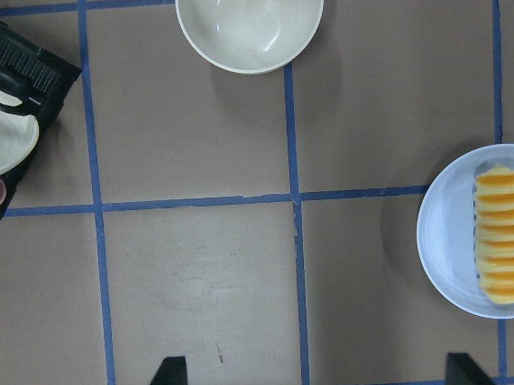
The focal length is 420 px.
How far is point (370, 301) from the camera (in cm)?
51.5
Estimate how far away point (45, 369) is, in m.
0.528
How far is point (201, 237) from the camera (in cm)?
51.4
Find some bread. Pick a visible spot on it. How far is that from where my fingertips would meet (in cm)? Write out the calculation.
Where the fingertips would meet: at (313, 363), depth ≈ 16.0 cm
Bread: at (506, 235), depth ≈ 45.7 cm
Ahead = object depth - fingertip depth = 45.7 - 16.0 = 29.7 cm
Right of the fingertips ≈ 23.2 cm
Down from the fingertips ≈ -3.2 cm
Distance = √(ahead² + right² + down²) = √(29.7² + 23.2² + (-3.2)²) = 37.8 cm
